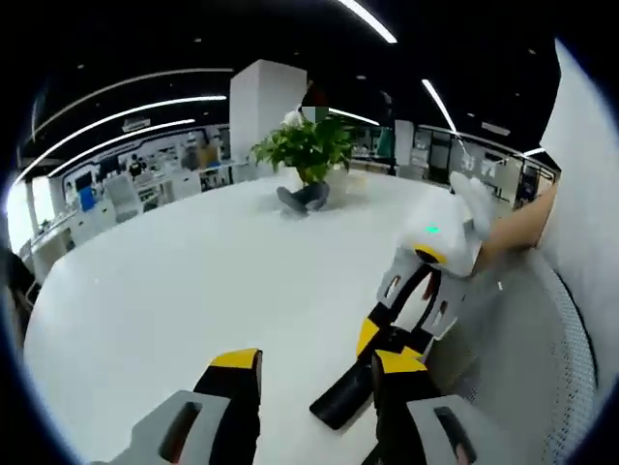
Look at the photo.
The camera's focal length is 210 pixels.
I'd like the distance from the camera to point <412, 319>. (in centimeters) ~26.5 cm
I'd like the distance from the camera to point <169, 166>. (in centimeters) ~239.7 cm
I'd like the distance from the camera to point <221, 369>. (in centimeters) ~7.0 cm
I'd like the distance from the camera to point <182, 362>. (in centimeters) ~18.5 cm
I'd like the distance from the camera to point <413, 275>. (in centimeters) ~19.1 cm
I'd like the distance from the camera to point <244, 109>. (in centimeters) ~257.9 cm
